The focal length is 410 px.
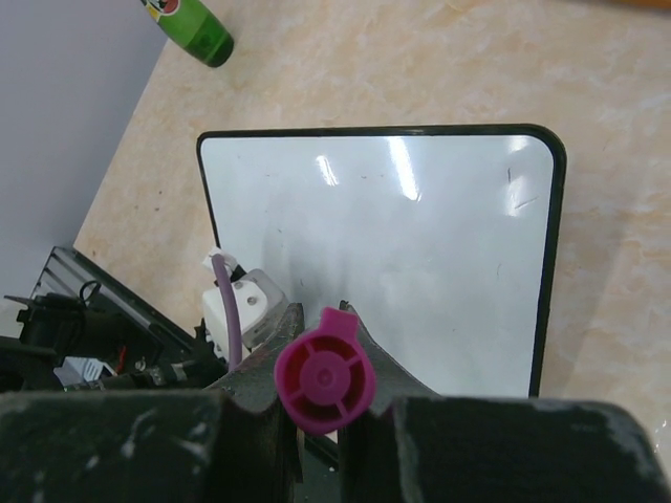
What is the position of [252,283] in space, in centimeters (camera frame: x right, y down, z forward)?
(-5.6, 1.9, 27.9)

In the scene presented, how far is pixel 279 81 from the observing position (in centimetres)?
55.4

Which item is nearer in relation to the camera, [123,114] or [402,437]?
[402,437]

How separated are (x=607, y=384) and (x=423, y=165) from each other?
20.2 centimetres

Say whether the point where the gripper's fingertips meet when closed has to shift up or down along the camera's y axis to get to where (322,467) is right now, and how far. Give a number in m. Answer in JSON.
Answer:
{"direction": "down", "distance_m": 0.035}

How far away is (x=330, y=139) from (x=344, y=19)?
0.33 metres

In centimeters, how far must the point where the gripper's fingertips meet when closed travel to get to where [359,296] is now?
17.1

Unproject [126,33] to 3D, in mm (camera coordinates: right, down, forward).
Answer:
(-384, -408, 747)

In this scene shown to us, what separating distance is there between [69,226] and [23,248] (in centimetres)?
8.3

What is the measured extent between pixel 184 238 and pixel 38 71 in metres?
0.40

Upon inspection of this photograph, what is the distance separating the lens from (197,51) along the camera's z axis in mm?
611

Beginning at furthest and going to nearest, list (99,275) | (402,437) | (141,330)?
1. (99,275)
2. (141,330)
3. (402,437)

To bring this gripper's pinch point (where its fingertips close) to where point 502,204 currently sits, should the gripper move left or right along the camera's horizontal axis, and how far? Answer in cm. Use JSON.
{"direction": "right", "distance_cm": 10.0}

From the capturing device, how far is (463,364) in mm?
291

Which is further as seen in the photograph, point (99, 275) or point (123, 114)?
point (123, 114)

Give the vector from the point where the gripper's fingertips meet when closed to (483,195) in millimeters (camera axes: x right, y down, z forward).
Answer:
(90, -55, 90)

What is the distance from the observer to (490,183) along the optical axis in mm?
235

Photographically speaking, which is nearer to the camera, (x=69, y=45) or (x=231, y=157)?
(x=231, y=157)

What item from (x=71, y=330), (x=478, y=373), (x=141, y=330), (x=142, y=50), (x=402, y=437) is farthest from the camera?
(x=142, y=50)

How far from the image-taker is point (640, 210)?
30.0cm

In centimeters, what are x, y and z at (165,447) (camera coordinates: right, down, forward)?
(-1.3, 1.5, 3.2)

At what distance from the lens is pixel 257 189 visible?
33.3 centimetres

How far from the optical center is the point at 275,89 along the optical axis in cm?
55.4

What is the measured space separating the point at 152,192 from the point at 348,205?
46.8 centimetres

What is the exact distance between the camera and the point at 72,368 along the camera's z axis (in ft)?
2.07

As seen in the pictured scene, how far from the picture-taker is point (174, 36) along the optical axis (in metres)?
0.58

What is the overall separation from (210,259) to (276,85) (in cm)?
36.5
